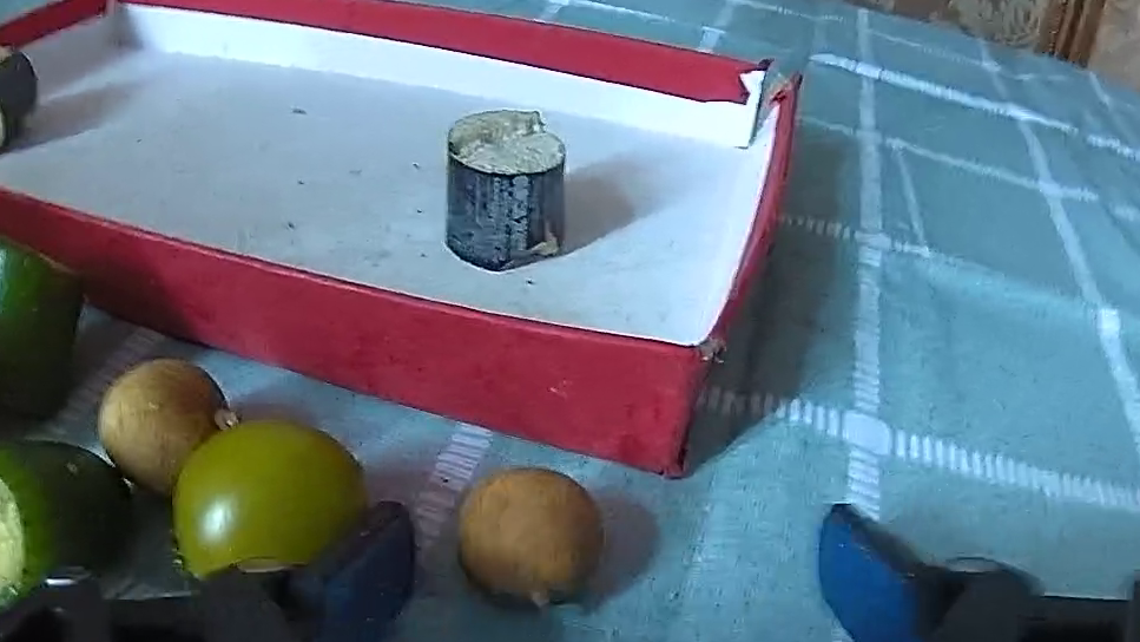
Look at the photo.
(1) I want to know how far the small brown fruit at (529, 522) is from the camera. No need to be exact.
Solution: 15 cm
